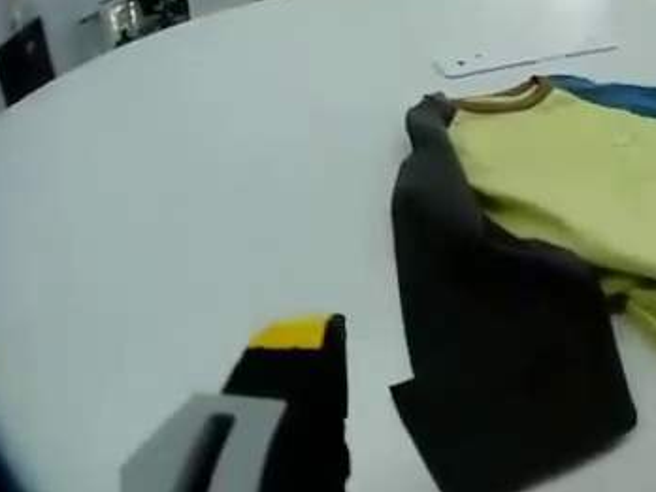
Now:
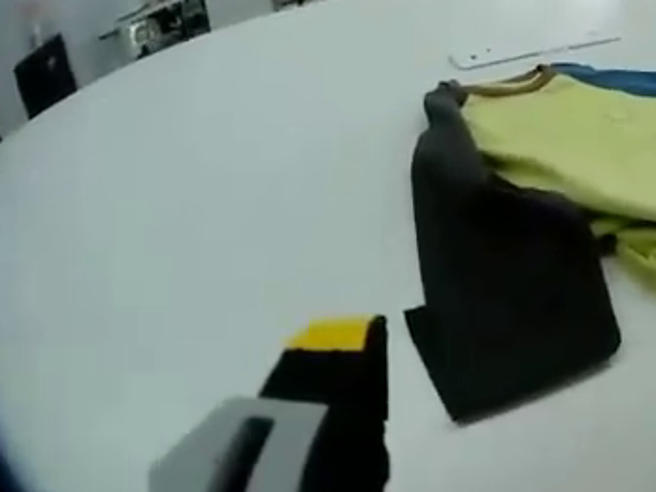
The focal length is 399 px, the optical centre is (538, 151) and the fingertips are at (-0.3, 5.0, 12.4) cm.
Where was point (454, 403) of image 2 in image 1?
[452, 491]
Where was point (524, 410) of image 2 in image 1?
out of view
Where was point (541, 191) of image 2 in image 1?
[540, 238]
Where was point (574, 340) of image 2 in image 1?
[582, 419]
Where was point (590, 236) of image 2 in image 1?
[599, 293]
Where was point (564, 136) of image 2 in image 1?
[564, 164]
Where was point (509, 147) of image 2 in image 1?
[503, 180]
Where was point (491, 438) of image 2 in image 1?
out of view
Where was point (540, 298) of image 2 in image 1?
[544, 371]
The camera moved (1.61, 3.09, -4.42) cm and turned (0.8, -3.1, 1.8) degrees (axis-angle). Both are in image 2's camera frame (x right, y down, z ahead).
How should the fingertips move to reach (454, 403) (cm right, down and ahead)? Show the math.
Same point in image 1: (452, 491)
Lens distortion: too large to triangulate
Depth: about 18.0 cm
Right of the camera: about -4.5 cm
Down from the camera: about 13.6 cm
Offset = (right, down, depth) - fingertips = (-4.5, 13.6, 18.0) - (-0.3, 5.0, 12.4) = (-4.2, 8.6, 5.6) cm
If I closed now, would that point be between the fingertips? no
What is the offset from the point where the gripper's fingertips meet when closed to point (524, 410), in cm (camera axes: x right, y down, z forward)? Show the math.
Same point in image 1: out of view, so can't triangulate
Depth: about 18.2 cm
Right of the camera: about -0.7 cm
Down from the camera: about 13.9 cm
Offset = (right, down, depth) - fingertips = (-0.7, 13.9, 18.2) - (-0.3, 5.0, 12.4) = (-0.4, 8.9, 5.8) cm
If I closed now, would that point be between the fingertips? no
